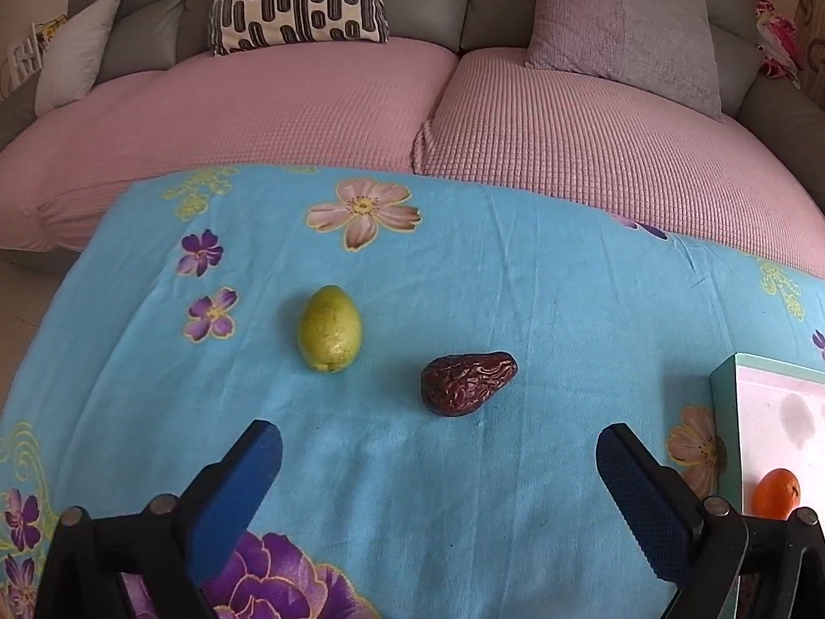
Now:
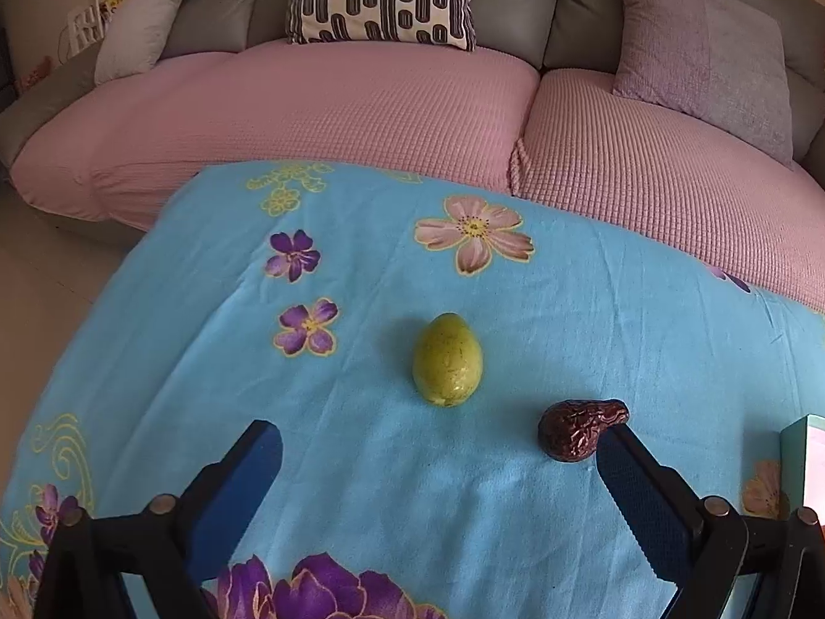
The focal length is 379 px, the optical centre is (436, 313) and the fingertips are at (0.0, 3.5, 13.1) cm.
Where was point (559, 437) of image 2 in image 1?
[434, 391]
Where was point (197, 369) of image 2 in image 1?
[122, 365]
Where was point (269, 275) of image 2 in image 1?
[180, 273]
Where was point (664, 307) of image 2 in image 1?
[560, 260]
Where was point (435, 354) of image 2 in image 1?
[311, 323]
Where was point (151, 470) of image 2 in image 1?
[90, 459]
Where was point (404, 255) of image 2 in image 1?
[296, 239]
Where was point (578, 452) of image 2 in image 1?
[456, 405]
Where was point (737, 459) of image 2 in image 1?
[656, 406]
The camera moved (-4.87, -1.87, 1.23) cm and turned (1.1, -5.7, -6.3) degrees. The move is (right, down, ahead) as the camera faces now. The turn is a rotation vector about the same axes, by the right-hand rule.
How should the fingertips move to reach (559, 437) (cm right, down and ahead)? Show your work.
Same point in image 1: (434, 391)
Lens distortion: too large to triangulate
Estimated depth ≈ 17.8 cm
Right of the camera ≈ 6.2 cm
Down from the camera ≈ 6.3 cm
From the fingertips = (right, down, depth) − fingertips = (6.2, 6.3, 17.8) − (0.0, 3.5, 13.1) = (6.2, 2.8, 4.7) cm
If I closed now, would that point be between the fingertips? no
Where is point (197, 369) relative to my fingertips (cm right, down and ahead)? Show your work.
Same point in image 1: (122, 365)
Lens distortion: too large to triangulate
Estimated depth ≈ 20.0 cm
Right of the camera ≈ -14.8 cm
Down from the camera ≈ 3.5 cm
From the fingertips = (right, down, depth) − fingertips = (-14.8, 3.5, 20.0) − (0.0, 3.5, 13.1) = (-14.8, 0.0, 6.9) cm
If I closed now, would that point be between the fingertips? no
